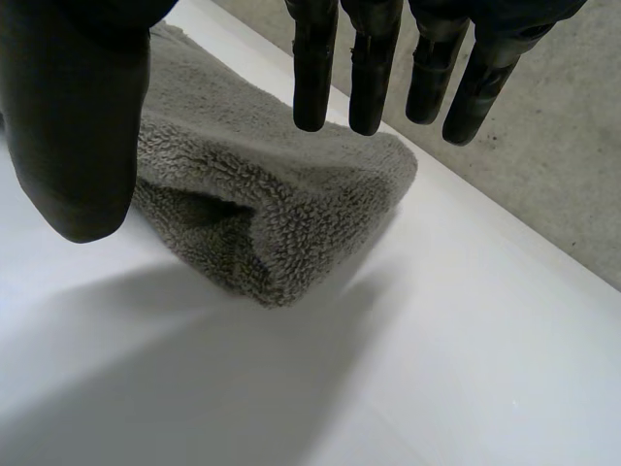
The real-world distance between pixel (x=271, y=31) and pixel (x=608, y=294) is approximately 724 millimetres.
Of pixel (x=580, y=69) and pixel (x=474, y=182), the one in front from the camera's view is pixel (x=580, y=69).
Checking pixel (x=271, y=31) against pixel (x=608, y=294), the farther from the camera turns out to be pixel (x=271, y=31).
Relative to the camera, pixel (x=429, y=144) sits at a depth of 647 millimetres.
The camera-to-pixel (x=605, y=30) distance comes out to 498 millimetres.
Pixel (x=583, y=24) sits 509 millimetres from the camera.
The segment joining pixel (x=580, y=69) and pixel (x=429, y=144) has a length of 224 millimetres.
